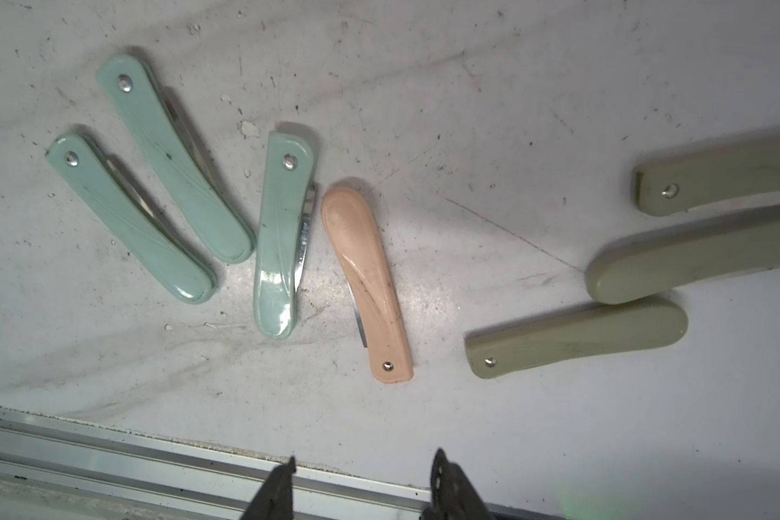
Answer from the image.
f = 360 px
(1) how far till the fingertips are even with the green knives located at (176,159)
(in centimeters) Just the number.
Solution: 11
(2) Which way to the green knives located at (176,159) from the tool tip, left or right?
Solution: left
